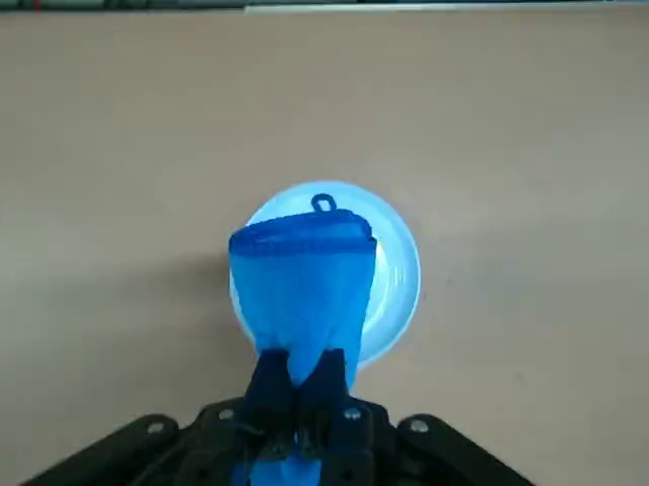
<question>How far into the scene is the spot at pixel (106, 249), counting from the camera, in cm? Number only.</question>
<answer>41.1</answer>
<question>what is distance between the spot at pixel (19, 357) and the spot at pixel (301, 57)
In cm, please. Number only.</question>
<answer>43.7</answer>
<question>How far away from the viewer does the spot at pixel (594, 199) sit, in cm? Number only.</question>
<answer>45.9</answer>
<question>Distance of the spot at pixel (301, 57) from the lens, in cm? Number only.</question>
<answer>43.3</answer>
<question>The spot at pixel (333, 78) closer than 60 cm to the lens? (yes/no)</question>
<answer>yes</answer>
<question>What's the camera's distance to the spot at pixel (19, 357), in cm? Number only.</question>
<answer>40.1</answer>
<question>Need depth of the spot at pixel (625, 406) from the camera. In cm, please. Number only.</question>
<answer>45.7</answer>
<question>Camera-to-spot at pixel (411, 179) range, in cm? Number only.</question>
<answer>44.1</answer>
